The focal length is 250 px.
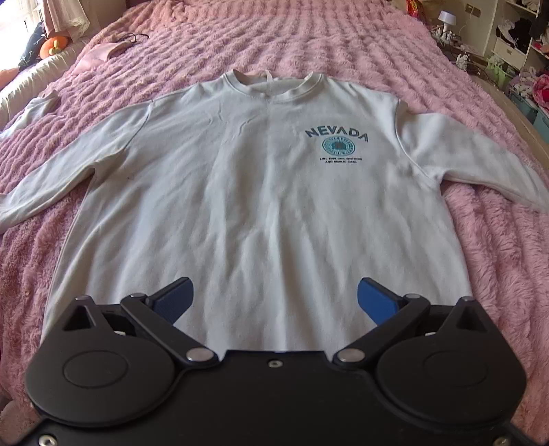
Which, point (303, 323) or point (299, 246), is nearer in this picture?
point (303, 323)

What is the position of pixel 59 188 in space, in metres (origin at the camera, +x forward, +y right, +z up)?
(0.282, -0.330, 0.051)

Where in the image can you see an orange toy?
[53, 46]

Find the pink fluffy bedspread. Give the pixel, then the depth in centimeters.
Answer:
(343, 41), 68.7 centimeters

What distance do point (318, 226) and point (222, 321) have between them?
0.124 metres

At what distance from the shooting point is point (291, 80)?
1.428ft

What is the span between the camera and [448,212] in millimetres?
244

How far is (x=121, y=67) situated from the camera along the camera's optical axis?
670 millimetres

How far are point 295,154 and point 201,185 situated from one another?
0.398 feet

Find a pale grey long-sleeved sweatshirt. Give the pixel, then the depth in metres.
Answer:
(268,192), 0.272 metres

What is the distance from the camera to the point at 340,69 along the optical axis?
0.507 meters

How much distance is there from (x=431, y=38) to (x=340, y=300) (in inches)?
53.72

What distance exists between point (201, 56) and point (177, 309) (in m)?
0.773

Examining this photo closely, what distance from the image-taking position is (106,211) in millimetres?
260

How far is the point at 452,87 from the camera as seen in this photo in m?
0.499

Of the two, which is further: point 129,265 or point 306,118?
point 306,118

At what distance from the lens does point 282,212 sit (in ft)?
0.832

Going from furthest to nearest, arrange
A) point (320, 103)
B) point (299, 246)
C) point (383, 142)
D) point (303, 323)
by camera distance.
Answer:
point (320, 103)
point (383, 142)
point (299, 246)
point (303, 323)

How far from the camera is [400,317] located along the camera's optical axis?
2.87 inches

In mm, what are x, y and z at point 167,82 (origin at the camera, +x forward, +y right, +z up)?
(523, -267, 348)
